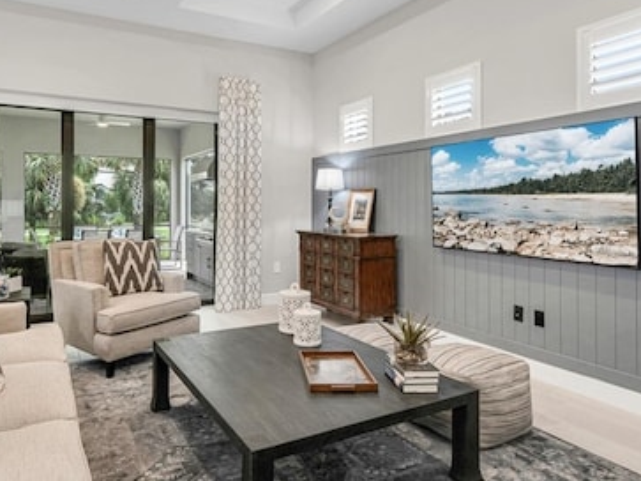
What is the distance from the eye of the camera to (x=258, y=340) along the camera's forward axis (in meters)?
2.56

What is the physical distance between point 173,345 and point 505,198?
254 centimetres

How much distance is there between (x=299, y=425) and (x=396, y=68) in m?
3.77

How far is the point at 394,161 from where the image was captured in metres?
4.58

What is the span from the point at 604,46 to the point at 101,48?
13.6ft

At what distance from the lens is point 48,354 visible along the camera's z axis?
7.21 ft

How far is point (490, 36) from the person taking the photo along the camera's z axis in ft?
12.1

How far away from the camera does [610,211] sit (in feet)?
9.86

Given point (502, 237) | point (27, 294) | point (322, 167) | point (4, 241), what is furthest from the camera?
point (322, 167)

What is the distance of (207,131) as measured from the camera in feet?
17.4

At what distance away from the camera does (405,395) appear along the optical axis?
196cm

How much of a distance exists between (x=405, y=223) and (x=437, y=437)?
93.3 inches

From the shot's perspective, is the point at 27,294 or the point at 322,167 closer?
the point at 27,294

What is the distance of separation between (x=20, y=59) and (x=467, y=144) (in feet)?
13.1

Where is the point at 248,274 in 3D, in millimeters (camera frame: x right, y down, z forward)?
(-858, 381, 5225)

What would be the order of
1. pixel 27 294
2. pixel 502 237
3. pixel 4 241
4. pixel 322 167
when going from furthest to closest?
1. pixel 322 167
2. pixel 4 241
3. pixel 502 237
4. pixel 27 294

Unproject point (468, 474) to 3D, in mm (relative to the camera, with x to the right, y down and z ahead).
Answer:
(587, 955, 2072)

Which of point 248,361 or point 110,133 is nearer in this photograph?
point 248,361

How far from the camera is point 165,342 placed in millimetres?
2527

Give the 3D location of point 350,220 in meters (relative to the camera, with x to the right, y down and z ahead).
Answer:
(0.28, -0.23, 5.01)

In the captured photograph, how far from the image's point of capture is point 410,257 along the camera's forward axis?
14.8 feet

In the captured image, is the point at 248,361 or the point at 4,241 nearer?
the point at 248,361

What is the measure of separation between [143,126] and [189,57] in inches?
35.7
